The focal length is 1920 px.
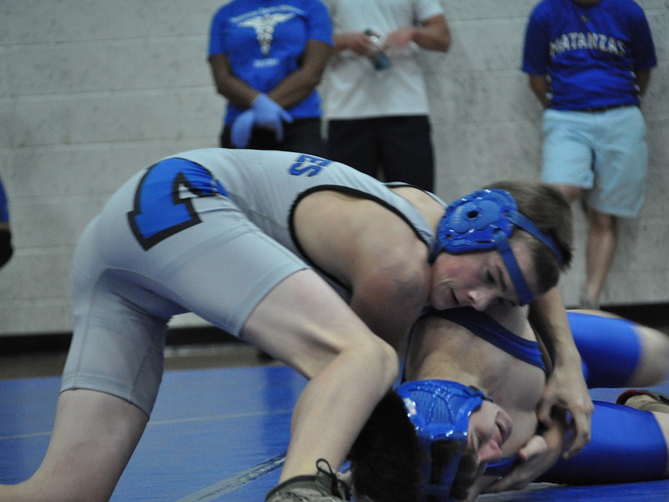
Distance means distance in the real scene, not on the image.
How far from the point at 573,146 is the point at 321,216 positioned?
671 centimetres

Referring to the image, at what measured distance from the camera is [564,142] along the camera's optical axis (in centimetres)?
1058

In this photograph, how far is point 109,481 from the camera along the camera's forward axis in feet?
14.0

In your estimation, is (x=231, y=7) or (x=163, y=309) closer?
(x=163, y=309)

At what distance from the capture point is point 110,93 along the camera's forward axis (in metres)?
12.2

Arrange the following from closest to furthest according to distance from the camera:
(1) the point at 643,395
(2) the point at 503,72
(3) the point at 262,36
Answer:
1. (1) the point at 643,395
2. (3) the point at 262,36
3. (2) the point at 503,72

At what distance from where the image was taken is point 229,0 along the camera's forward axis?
1212cm

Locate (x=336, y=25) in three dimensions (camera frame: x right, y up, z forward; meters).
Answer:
(0.01, 1.28, 10.88)

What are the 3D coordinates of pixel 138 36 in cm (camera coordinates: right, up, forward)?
(-124, 136, 1217)

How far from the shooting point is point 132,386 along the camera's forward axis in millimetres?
4360

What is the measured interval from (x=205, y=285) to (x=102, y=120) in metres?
8.63

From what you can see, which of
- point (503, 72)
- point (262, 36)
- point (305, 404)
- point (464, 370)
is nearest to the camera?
point (305, 404)

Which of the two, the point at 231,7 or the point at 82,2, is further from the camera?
the point at 82,2

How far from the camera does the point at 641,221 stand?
1195 cm

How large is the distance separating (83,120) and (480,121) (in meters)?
2.53

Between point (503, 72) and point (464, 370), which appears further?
point (503, 72)

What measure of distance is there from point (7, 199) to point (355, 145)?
2.50 metres

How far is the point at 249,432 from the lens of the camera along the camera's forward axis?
6.23 metres

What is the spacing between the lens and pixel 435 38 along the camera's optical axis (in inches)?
424

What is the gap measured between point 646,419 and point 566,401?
0.55 meters

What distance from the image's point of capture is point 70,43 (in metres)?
12.3

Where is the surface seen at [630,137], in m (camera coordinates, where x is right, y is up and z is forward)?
(1.66, 0.63, 10.75)

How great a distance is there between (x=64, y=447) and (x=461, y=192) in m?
8.04
